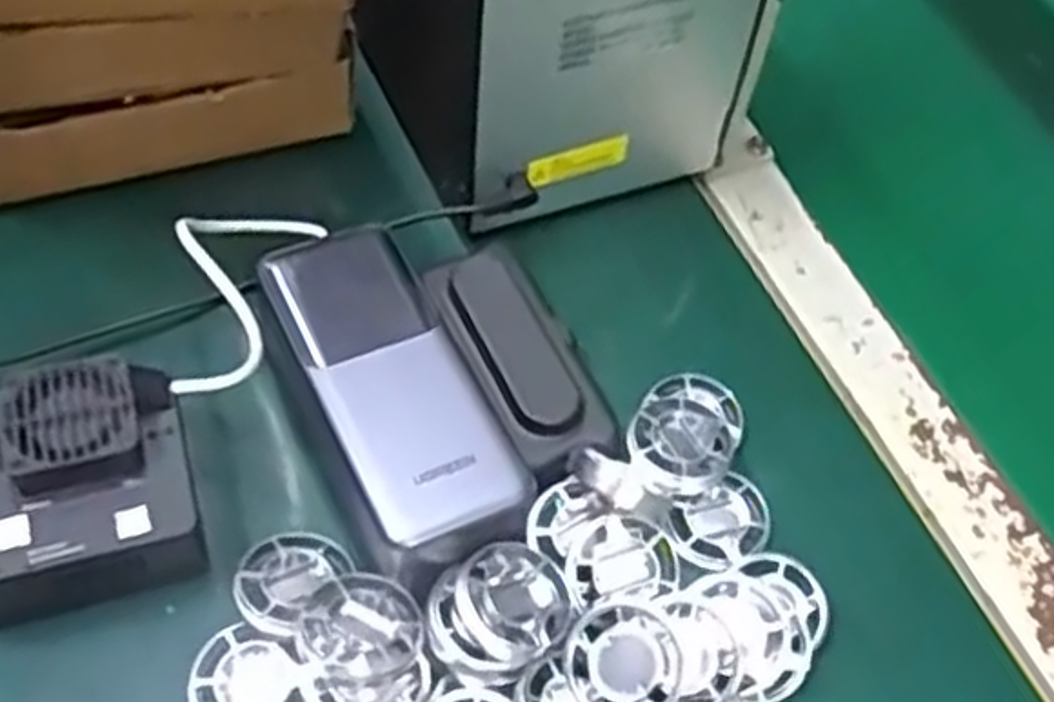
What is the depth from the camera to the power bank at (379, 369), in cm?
41.2
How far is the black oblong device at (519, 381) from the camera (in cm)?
44.9
